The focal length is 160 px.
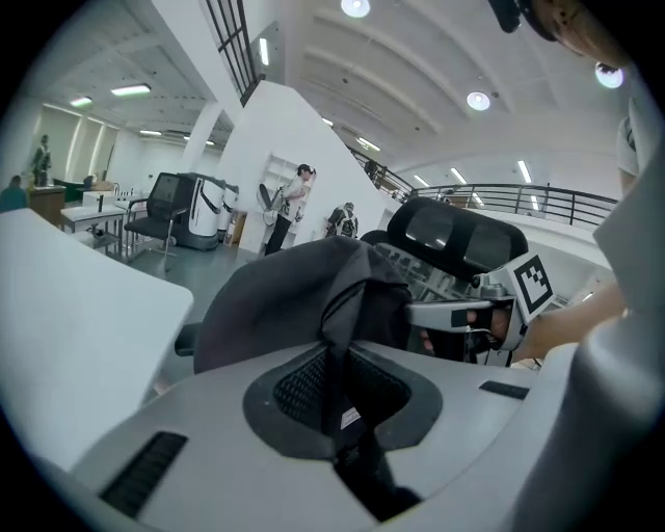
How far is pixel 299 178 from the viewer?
2062 millimetres

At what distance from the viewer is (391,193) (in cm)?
530.5

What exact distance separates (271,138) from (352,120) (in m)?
4.92

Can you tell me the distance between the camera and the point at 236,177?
2.52 m

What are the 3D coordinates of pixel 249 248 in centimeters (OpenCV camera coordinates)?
(-152.0, -28.6, 264.8)

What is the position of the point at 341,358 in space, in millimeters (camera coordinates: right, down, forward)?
(5, 66, 99)

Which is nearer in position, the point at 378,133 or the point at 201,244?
the point at 201,244

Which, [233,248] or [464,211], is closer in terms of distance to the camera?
[464,211]

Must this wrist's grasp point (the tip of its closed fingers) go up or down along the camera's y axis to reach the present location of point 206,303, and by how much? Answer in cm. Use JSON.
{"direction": "down", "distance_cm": 28.5}

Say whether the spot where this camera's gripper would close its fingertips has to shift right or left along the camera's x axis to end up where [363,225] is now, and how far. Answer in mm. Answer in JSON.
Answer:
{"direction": "right", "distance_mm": 696}

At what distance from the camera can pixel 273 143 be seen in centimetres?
251.7

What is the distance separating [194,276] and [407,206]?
6.309 feet

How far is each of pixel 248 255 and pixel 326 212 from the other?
5.877ft

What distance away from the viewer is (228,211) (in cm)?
234.5

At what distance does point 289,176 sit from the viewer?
279.6 centimetres

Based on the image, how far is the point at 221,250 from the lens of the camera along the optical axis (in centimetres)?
215.5

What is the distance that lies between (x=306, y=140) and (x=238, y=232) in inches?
88.37

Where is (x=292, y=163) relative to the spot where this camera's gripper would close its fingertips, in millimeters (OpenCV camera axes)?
(-818, -2046, 2623)

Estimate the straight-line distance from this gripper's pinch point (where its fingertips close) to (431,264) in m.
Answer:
0.40

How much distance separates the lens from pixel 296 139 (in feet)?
8.56

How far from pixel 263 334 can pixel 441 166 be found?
7973mm

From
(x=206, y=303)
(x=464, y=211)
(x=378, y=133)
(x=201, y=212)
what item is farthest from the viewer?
(x=378, y=133)

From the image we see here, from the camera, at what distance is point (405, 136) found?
197.91 inches

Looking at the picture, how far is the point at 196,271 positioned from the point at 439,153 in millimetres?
7411

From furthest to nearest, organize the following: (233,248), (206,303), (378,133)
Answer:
(378,133)
(233,248)
(206,303)

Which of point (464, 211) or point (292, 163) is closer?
point (464, 211)

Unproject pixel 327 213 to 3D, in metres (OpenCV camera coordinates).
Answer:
(-0.125, -1.101, 3.281)
